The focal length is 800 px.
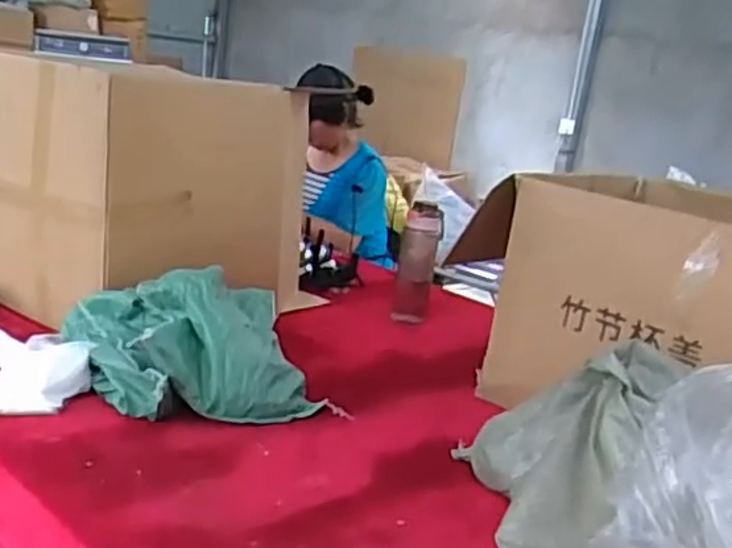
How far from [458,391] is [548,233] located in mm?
314

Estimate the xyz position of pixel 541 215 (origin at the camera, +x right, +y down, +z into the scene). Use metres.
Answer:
(0.274, -0.090, 1.263)

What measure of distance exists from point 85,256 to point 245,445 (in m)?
0.46

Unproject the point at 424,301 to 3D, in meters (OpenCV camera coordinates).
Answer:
(0.128, 0.061, 1.776)

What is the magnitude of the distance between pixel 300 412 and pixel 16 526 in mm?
436

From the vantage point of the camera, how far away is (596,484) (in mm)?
925

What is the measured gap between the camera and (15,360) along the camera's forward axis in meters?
1.18

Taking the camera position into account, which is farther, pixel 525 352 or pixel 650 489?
pixel 525 352

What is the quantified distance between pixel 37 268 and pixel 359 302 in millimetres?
739

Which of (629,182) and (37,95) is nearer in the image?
(37,95)

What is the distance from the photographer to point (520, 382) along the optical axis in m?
1.30

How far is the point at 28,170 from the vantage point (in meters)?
1.40

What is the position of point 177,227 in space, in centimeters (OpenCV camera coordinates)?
(-32.7, -8.0, 138.8)

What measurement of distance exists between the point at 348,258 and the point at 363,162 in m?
0.56

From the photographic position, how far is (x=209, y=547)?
84.7 cm

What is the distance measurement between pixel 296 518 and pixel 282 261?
781 mm

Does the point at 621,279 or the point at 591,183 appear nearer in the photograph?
the point at 621,279

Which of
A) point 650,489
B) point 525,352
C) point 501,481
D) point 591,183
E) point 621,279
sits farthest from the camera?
point 591,183

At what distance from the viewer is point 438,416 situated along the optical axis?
126.5 centimetres

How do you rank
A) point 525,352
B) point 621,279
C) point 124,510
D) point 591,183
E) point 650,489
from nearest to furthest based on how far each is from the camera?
point 650,489 < point 124,510 < point 621,279 < point 525,352 < point 591,183

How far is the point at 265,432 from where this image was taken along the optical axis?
1147mm

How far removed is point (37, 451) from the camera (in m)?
0.98

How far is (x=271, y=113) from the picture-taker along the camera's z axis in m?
1.47
